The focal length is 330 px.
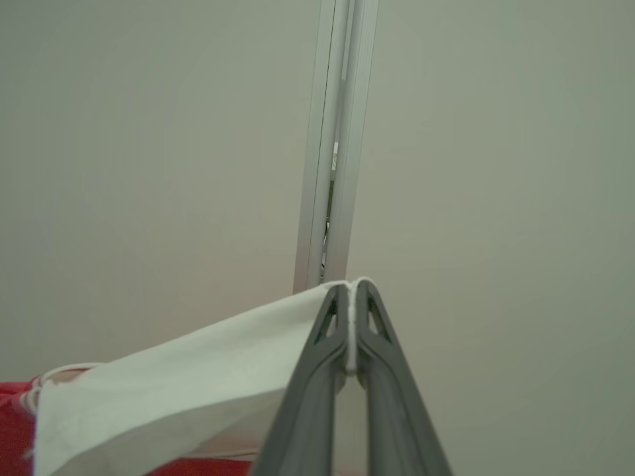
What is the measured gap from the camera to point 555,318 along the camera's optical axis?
0.40 metres

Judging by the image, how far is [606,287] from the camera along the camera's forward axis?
1.274 feet

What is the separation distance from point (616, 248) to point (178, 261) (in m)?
0.61

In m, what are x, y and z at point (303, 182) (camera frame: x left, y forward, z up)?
(0.019, 0.470, 0.078)

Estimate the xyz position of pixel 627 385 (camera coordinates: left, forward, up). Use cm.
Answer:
(-41.7, 37.8, -19.7)

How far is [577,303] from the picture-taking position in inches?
15.61

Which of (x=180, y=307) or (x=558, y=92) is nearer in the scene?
(x=558, y=92)

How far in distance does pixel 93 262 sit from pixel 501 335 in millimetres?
614

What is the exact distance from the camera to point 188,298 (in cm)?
50.2

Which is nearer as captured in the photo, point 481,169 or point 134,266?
point 481,169

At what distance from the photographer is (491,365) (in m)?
0.42

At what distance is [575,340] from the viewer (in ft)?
1.30

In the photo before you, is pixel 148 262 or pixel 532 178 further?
pixel 148 262

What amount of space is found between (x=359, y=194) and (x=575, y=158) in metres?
0.28

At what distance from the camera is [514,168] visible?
414 mm

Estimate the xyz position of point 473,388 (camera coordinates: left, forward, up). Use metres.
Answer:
(-0.219, 0.428, -0.213)

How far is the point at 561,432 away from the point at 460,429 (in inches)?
5.42

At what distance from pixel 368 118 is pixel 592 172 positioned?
0.30m

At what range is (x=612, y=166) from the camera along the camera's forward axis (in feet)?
1.27

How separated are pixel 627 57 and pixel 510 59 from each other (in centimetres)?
14.5

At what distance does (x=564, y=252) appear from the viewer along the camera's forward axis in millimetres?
401
